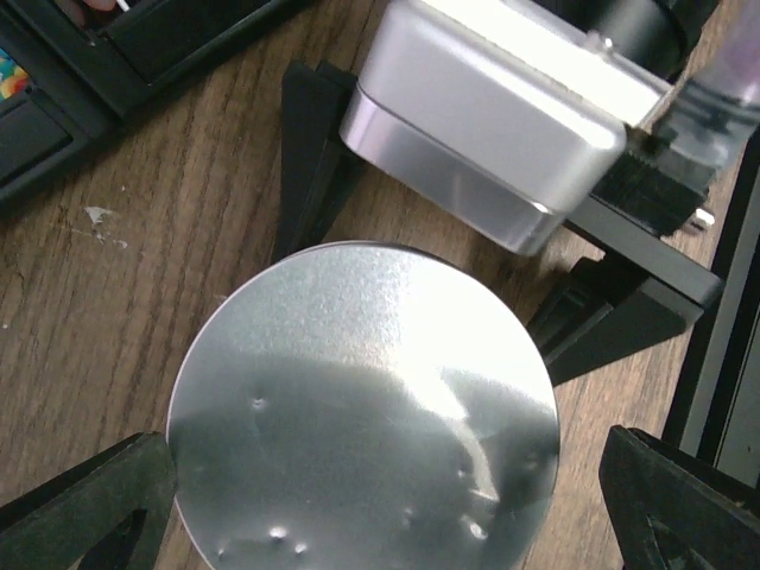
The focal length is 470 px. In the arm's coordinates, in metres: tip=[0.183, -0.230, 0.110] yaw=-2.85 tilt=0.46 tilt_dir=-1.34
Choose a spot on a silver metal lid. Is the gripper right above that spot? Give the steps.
Silver metal lid: at (362, 415)
Where the gripper would land: (387, 456)
Gap right in the picture ≈ -0.005 m
Gap up in the picture ≈ 0.009 m
Picture right, in the arm's axes = (cos(yaw), sin(yaw)) = (cos(-2.85), sin(-2.85)) = (-0.958, -0.287)
Picture up, in the arm's axes = (-sin(yaw), cos(yaw)) = (0.287, -0.958)
Move = gap right × picture right + gap up × picture up = -0.005 × (-0.958, -0.287) + 0.009 × (0.287, -0.958) = (0.007, -0.007) m
Target = tip + move = (0.183, -0.230) + (0.007, -0.007) = (0.190, -0.237) m
Distance to move = √(0.007² + (-0.007)²) = 0.010 m
Lined up (within 0.02 m)? 0.010 < 0.02, so yes
